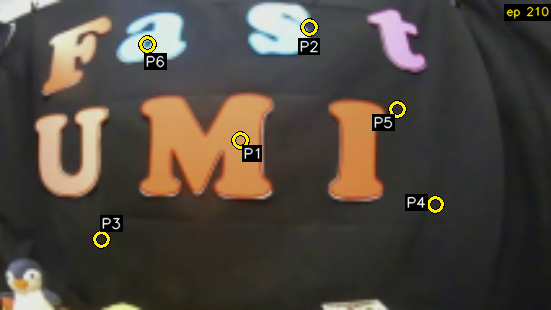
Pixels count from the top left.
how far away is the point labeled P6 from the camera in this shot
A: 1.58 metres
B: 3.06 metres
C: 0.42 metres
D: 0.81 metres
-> D
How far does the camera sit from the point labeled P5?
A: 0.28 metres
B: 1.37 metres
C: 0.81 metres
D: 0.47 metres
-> C
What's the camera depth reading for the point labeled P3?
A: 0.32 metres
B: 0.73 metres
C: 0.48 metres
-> B
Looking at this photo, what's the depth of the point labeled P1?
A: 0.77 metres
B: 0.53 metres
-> A
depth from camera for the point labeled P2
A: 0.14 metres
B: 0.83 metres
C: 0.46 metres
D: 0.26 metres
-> B
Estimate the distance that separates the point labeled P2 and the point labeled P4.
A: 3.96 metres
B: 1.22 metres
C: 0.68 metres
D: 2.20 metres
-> C
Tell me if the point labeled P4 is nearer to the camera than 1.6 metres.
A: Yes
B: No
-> A
